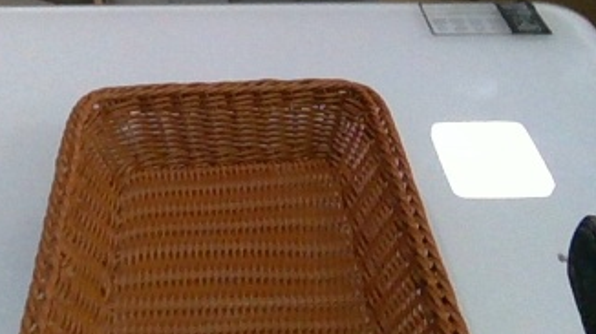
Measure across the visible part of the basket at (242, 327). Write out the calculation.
Physical span ≈ 24.0 cm
Opposite edges: (30, 291), (450, 291)
Apparent span = 450 - 30 = 420 px
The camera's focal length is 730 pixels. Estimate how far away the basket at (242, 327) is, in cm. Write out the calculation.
Depth = focal length * physical span / apparent span = 730 * 24.0 / 420 = 41.7 cm
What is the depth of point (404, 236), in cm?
45.3
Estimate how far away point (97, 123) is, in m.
0.561
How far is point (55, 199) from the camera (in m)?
0.477
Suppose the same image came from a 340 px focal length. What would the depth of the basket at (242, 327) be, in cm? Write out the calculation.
Depth = focal length * physical span / apparent span = 340 * 24.0 / 420 = 19.4 cm
